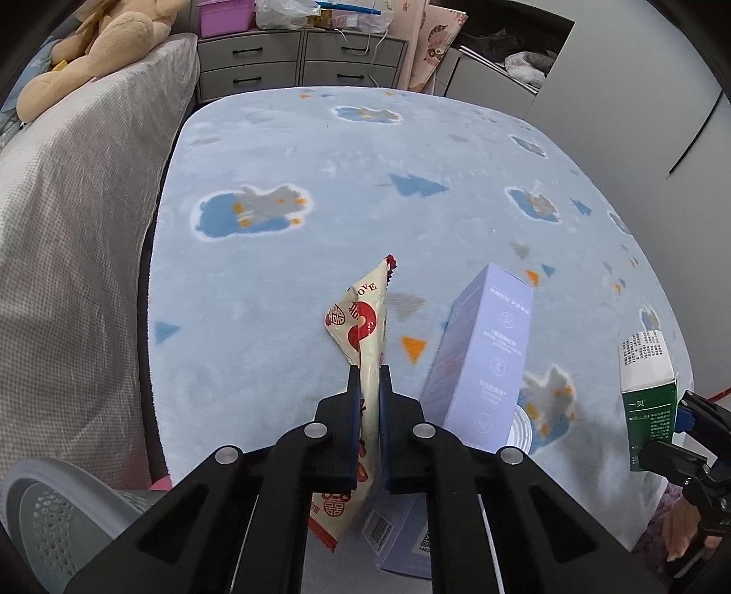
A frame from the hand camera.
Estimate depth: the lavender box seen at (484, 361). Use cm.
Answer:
The depth is 11.1 cm.
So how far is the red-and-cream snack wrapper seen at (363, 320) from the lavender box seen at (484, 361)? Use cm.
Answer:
5.4 cm or so.
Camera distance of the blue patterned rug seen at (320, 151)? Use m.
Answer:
It's 0.225 m away.
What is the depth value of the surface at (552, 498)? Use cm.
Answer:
Approximately 4.6 cm.
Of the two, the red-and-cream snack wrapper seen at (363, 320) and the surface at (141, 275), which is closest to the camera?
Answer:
The red-and-cream snack wrapper seen at (363, 320) is in front.
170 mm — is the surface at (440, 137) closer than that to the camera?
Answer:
No
